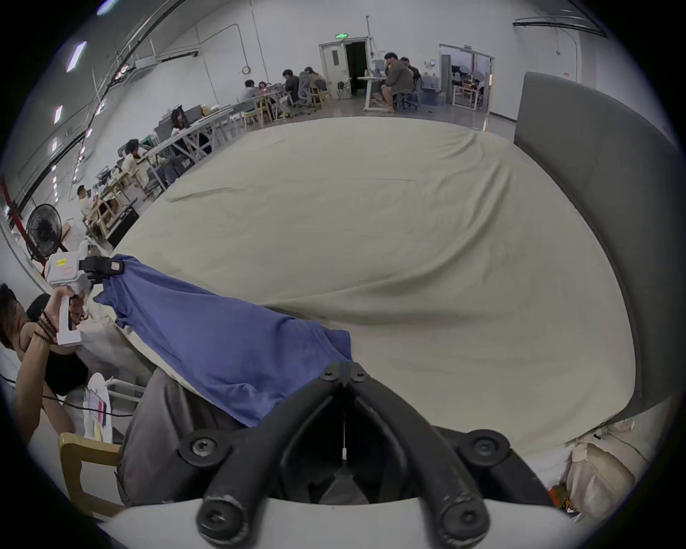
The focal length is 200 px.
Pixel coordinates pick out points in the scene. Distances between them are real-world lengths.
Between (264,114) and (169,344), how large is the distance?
5.496m

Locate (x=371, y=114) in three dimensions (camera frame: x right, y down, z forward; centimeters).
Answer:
(54.6, -301.7, 304.5)

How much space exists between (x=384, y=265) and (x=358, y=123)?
99.0 cm

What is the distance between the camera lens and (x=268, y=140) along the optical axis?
90.2cm

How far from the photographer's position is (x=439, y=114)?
3178mm

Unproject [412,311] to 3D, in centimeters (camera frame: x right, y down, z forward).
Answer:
(9.8, 5.1, 27.1)

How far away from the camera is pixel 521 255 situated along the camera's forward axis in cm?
30.2

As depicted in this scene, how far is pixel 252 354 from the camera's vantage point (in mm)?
225

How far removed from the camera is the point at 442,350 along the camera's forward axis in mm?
235

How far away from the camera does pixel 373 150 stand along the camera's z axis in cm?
61.7

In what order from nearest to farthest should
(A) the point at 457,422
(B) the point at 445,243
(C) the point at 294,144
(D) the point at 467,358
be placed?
(A) the point at 457,422 < (D) the point at 467,358 < (B) the point at 445,243 < (C) the point at 294,144

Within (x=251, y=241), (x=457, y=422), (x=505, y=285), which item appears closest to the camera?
(x=457, y=422)

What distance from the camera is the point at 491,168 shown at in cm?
51.2

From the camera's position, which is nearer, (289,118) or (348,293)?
(348,293)

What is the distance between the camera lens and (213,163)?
0.834 meters

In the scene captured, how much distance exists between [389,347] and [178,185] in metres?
1.199

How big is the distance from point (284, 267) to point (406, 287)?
20.6cm

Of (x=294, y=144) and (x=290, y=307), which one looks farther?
(x=294, y=144)

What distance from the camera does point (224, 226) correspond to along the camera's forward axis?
1.492 ft

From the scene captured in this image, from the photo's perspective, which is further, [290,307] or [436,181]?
[436,181]

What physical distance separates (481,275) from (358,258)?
0.213 metres

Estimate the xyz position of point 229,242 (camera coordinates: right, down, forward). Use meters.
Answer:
(-0.257, -0.073, 0.414)

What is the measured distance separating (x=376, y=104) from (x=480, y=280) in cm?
457.6
